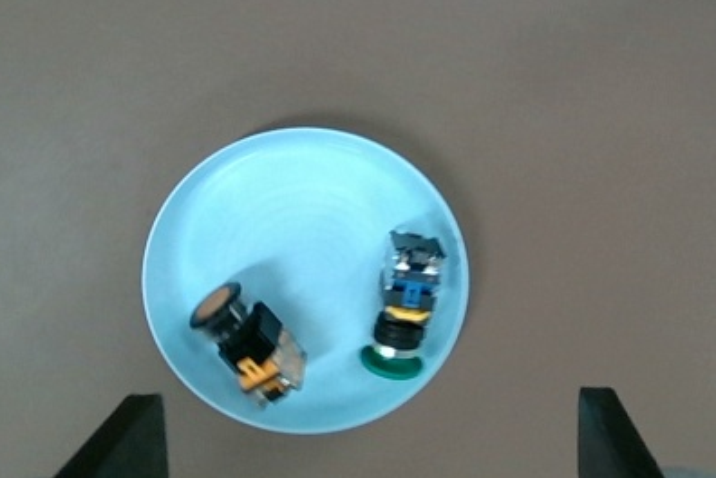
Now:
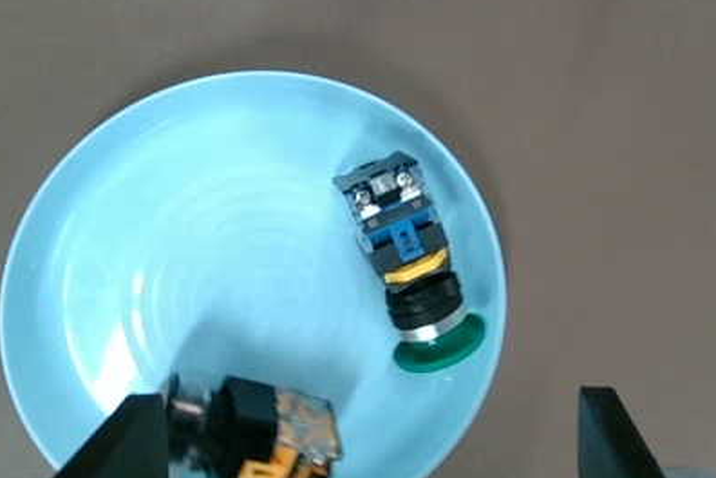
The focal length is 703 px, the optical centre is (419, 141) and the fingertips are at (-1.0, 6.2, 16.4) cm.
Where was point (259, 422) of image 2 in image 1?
[267, 341]
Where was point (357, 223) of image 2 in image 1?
[390, 267]
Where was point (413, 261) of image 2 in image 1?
[407, 308]
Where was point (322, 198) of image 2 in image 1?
[378, 236]
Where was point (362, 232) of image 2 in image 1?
[391, 275]
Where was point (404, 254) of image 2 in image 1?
[405, 301]
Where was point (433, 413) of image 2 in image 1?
[360, 398]
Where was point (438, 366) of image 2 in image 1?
[381, 374]
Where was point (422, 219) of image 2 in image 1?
[427, 289]
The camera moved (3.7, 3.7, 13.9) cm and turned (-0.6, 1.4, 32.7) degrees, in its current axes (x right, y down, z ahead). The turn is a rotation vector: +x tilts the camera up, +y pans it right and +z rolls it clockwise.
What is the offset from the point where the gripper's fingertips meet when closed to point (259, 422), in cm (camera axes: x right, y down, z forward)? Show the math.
In image 1: (267, 341)
Lens distortion: small
Corrected for the turn = (267, 341) rotated by (0.6, -1.4, -32.7) degrees = (381, 389)
Disparity in x = 381 − 259 = 122 px
Pixels from centre = 381 − 419 = -38 px
Depth = (focal length × move right − pixels from centre × move ahead) ÷ disparity = (703 × 3.7 − (-38) × 13.9) ÷ 122 = (2601.1 − (-528.2)) ÷ 122 = 3129.3 ÷ 122 = 25.7 cm
Right of the camera = (x − centre x) × depth ÷ focal length = (259 − 419) × 25.7 ÷ 703 = -5.8 cm
Down from the camera = (y − centre y) × depth ÷ focal length = (422 − 141) × 25.7 ÷ 703 = 10.3 cm
Offset = (right, down, depth) − fingertips = (-5.8, 10.3, 25.7) − (-1.0, 6.2, 16.4) = (-4.8, 4.1, 9.3) cm
Would closing now pinch that exact spot? no
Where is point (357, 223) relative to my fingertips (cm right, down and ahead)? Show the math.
In image 1: (390, 267)
Lens distortion: small
Corrected for the turn = (390, 267) rotated by (0.6, -1.4, -32.7) degrees = (444, 260)
Disparity in x = 444 − 357 = 87 px
Pixels from centre = 444 − 419 = 25 px
Depth = (focal length × move right − pixels from centre × move ahead) ÷ disparity = (703 × 3.7 − 25 × 13.9) ÷ 87 = (2601.1 − 347.5) ÷ 87 = 2253.6 ÷ 87 = 25.9 cm
Right of the camera = (x − centre x) × depth ÷ focal length = (357 − 419) × 25.9 ÷ 703 = -2.3 cm
Down from the camera = (y − centre y) × depth ÷ focal length = (223 − 141) × 25.9 ÷ 703 = 3.0 cm
Offset = (right, down, depth) − fingertips = (-2.3, 3.0, 25.9) − (-1.0, 6.2, 16.4) = (-1.3, -3.2, 9.5) cm
Would closing now pinch that exact spot? no
